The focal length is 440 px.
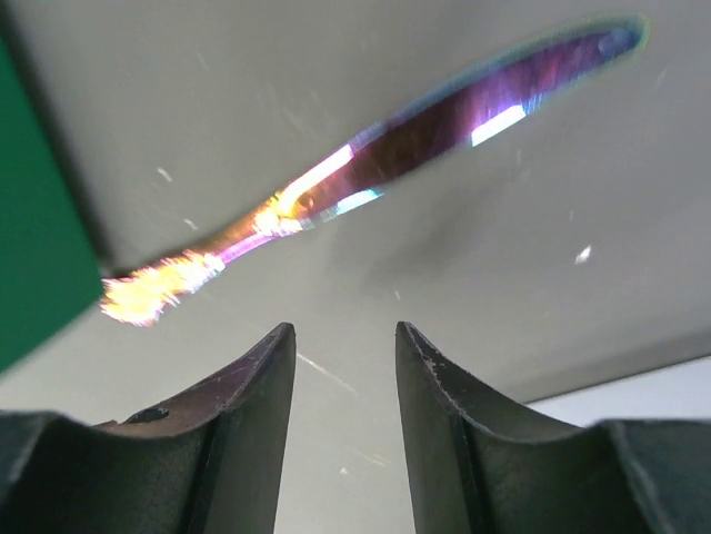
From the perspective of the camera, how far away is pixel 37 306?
5.91 inches

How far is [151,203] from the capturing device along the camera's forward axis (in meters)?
0.169

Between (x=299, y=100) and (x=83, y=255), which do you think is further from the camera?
(x=83, y=255)

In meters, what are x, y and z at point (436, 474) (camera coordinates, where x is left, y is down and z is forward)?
(-0.015, 0.037, 0.078)

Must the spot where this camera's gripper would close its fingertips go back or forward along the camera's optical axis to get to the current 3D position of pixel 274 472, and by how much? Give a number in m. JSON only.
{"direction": "back", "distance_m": 0.043}

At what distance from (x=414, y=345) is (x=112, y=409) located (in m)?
0.217

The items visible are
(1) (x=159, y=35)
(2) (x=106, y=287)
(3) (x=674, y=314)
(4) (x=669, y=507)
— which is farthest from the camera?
(2) (x=106, y=287)

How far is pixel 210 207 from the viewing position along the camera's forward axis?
16.6cm

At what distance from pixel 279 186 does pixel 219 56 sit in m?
0.045

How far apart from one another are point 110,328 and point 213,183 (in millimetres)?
106

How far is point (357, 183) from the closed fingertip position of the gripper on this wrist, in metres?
0.051

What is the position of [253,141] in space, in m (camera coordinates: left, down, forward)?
(0.035, -0.044, 0.149)

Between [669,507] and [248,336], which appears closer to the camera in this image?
[669,507]

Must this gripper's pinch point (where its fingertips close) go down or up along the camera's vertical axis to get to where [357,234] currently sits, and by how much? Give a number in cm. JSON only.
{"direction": "up", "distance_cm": 3.4}

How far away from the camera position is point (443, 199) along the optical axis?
0.494 feet

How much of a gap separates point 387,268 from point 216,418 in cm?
10.9

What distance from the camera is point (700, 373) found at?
0.168 m

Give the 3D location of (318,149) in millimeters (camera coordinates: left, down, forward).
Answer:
(13, -41, 148)

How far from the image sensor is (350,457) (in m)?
0.243

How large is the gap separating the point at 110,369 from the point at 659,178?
0.853 feet

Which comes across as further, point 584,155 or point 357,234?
point 357,234

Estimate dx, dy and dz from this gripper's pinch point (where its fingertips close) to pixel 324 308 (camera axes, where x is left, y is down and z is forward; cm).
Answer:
(0.9, -0.4, 3.7)

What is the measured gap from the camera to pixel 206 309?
19.7 cm

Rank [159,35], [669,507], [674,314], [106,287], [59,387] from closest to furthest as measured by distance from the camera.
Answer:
[669,507]
[159,35]
[674,314]
[106,287]
[59,387]

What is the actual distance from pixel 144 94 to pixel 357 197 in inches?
3.14

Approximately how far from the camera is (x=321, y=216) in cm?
16.1

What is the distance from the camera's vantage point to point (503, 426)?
0.220 feet
